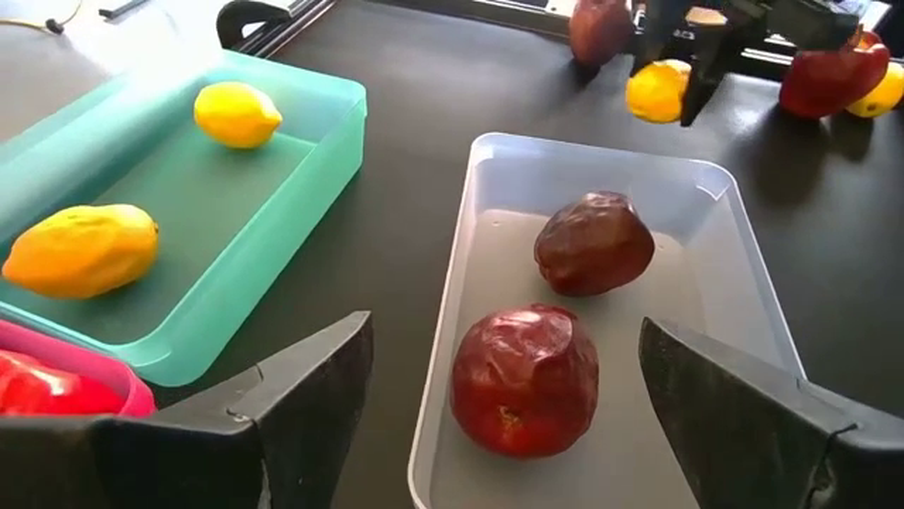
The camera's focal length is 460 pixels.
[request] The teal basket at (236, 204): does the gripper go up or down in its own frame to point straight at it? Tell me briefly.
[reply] You'd move down.
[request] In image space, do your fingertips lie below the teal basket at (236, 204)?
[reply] Yes.
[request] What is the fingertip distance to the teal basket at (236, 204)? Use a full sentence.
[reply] Right now, the teal basket at (236, 204) is 12.3in from the gripper tips.
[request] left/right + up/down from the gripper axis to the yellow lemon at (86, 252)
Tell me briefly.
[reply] Go 8.9in to the left and 1.2in down.
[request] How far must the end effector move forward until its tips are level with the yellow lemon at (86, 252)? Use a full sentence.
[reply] The forward distance from the fingertips along the gripper's axis to the yellow lemon at (86, 252) is 6.0in.
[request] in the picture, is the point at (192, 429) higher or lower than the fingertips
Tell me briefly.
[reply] In the picture, the point at (192, 429) appears lower than the fingertips.
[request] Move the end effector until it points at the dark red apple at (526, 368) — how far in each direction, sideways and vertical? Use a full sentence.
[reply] The planar move that aligns the end effector with the dark red apple at (526, 368) is 0.8in to the right and 2.2in down.
